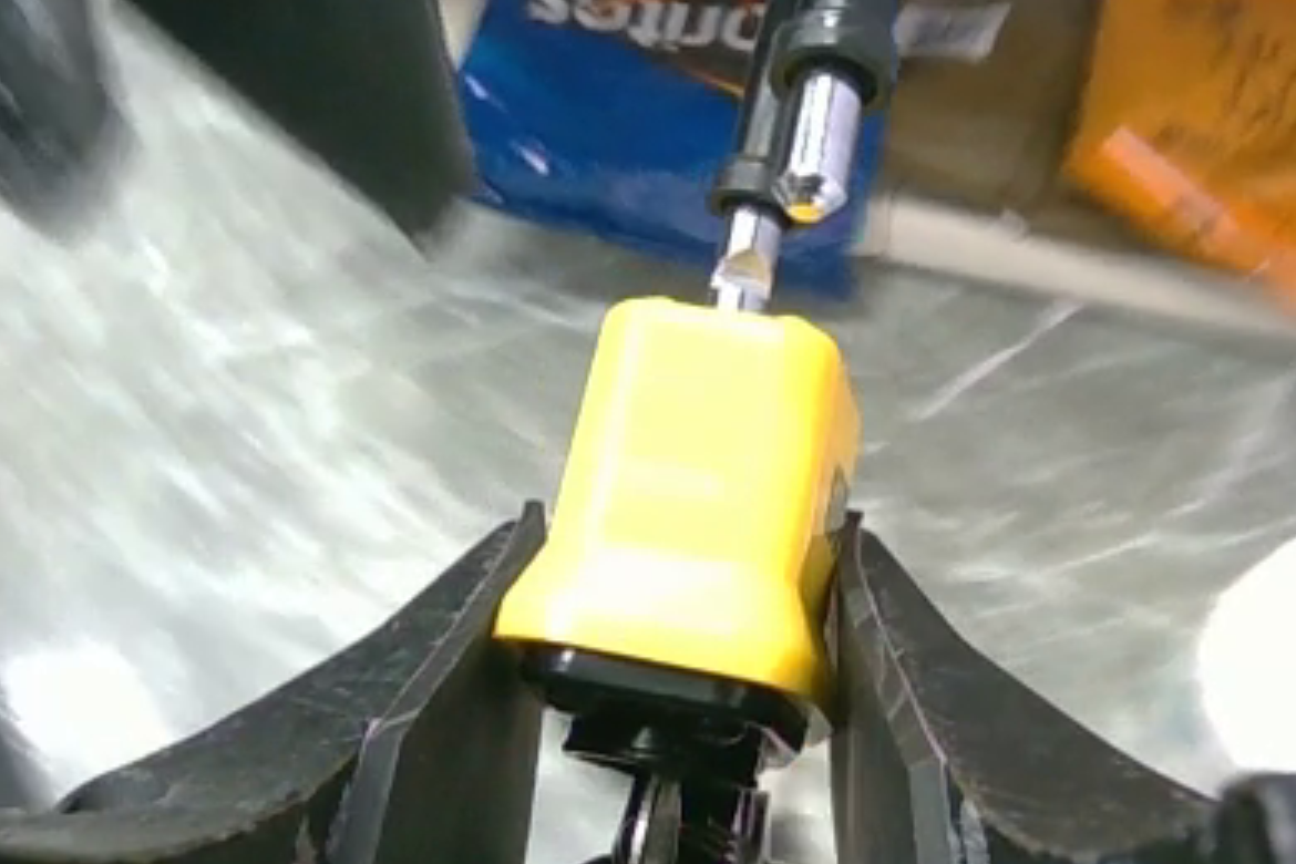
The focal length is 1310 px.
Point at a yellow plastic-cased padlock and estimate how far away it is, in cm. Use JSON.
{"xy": [686, 553], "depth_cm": 11.5}
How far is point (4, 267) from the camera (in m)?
0.555
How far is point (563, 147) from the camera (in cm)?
50.4
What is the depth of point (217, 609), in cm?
47.5
